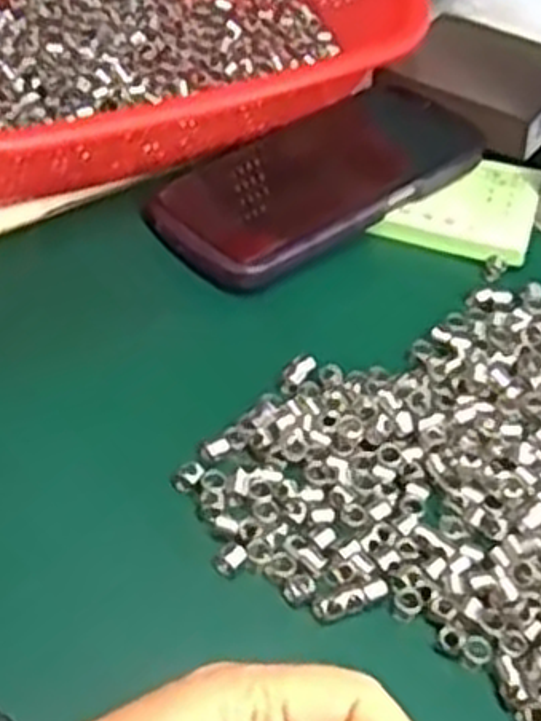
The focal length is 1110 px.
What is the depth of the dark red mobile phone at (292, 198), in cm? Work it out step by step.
Edges: (175, 255), (445, 108)
Real size parallel to the image plane ≈ 15.0 cm
Apparent size = sqrt((445 - 175)^2 + (255 - 108)^2) = 307 px
Distance = focal length * real size / apparent size = 1110 * 15.0 / 307 = 54.2 cm
